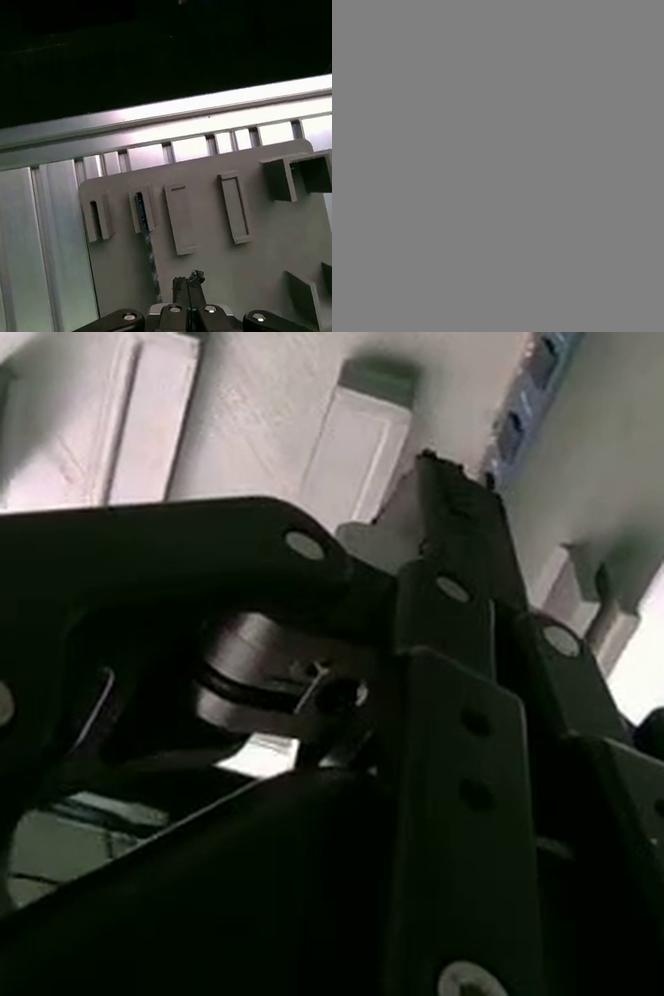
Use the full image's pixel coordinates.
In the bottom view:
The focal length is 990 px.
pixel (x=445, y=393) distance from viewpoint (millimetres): 218
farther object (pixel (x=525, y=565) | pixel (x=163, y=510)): pixel (x=525, y=565)
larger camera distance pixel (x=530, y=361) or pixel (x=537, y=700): pixel (x=530, y=361)
